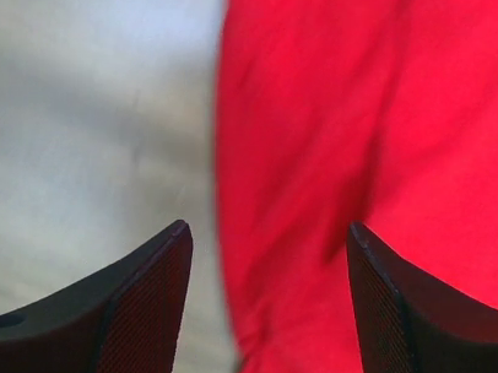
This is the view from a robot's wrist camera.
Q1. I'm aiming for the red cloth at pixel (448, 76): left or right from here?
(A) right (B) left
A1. A

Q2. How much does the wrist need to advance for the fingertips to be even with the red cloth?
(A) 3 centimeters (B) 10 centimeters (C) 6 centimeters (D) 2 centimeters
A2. B

